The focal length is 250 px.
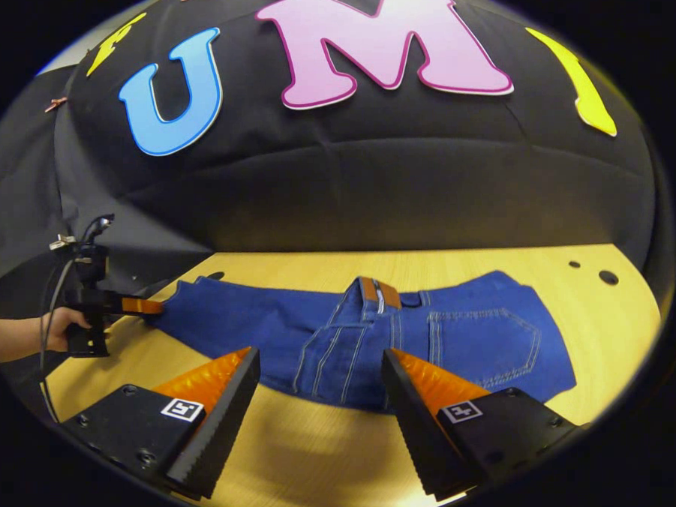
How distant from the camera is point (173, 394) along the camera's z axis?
7.1cm

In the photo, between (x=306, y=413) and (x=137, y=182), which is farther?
(x=137, y=182)

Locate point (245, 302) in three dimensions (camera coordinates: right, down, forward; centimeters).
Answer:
(-14.7, 9.0, 35.9)

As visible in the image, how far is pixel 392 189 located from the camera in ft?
1.16

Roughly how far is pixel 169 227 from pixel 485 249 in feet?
2.38

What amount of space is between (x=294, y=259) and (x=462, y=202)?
334 mm

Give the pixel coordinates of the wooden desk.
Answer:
(314, 457)

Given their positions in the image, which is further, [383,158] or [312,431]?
[383,158]

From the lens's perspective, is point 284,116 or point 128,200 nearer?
point 284,116

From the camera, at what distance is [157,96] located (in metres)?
0.27

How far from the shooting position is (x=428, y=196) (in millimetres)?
347

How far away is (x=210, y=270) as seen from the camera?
1.636 feet

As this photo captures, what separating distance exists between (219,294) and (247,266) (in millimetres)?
113

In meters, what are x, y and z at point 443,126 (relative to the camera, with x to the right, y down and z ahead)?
(0.153, -0.201, 0.273)

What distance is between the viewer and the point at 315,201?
1.290ft

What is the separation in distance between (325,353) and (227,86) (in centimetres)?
46.6

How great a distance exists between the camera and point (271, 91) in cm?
27.6

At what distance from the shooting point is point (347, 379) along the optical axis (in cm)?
20.9

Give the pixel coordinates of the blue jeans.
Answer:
(359, 330)
